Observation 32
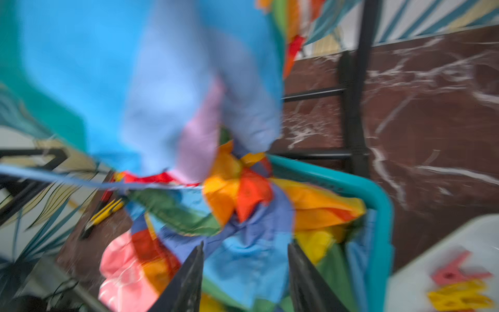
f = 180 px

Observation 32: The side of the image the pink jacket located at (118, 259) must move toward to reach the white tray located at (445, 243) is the right.
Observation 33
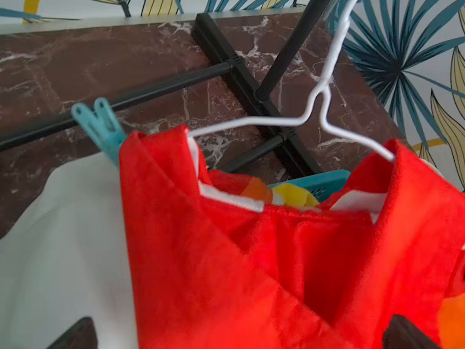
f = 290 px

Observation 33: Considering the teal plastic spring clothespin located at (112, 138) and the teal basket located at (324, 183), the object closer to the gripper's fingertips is the teal plastic spring clothespin.
